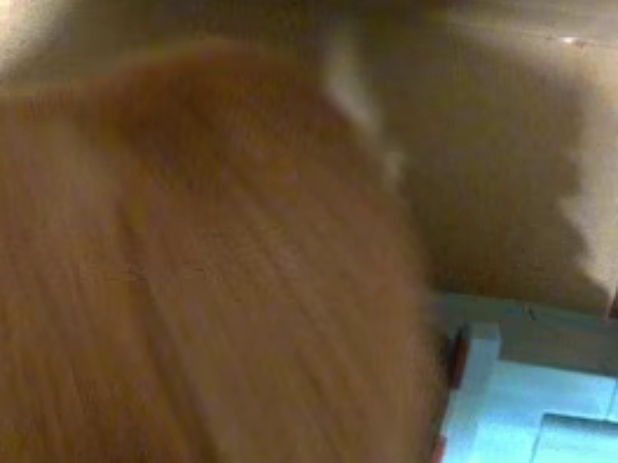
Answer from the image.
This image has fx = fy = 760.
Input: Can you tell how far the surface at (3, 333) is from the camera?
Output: Somewhere near 7 centimeters.
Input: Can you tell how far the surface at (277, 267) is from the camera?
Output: Somewhere near 8 centimeters.
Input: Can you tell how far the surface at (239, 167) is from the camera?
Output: Somewhere near 9 centimeters.
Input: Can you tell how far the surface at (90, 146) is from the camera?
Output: Somewhere near 8 centimeters.
